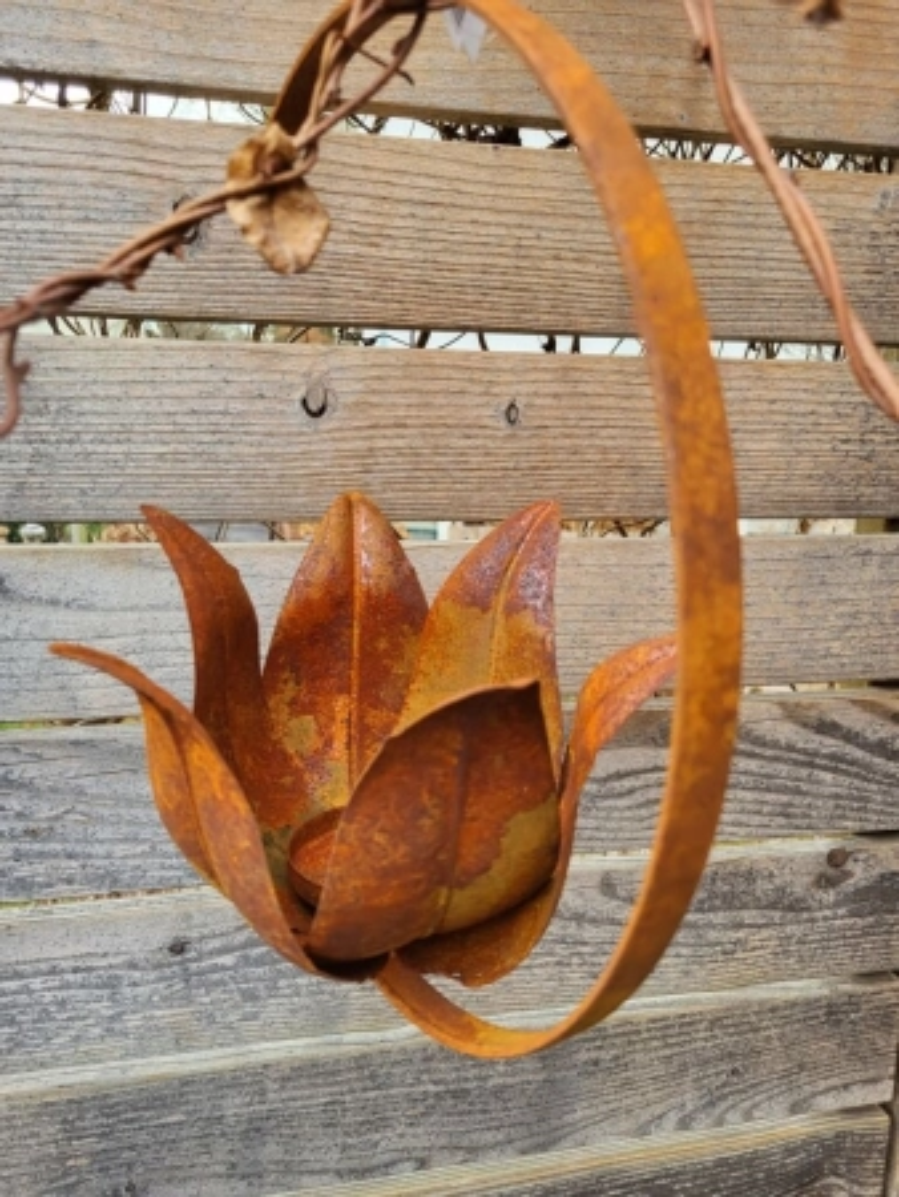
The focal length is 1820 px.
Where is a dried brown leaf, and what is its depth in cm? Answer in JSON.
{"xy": [277, 208], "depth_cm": 47.1}
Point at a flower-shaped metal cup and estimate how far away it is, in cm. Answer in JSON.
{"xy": [381, 746], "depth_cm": 54.8}
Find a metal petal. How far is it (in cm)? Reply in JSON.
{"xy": [586, 740], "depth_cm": 55.6}
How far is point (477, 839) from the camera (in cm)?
52.9
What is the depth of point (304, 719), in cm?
64.1
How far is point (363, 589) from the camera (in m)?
0.65
